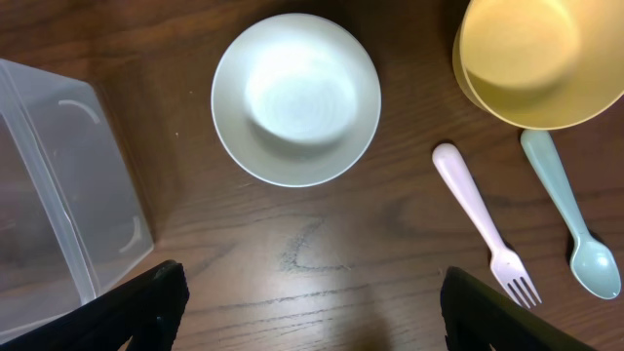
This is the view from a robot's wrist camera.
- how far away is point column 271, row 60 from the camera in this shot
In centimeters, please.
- 25.5 cm
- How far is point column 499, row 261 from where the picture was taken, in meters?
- 0.274 m
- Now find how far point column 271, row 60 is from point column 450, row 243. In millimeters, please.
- 219 mm
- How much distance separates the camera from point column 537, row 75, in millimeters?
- 250 mm
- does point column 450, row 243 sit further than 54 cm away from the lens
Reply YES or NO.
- NO
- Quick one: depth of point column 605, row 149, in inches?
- 10.1 in
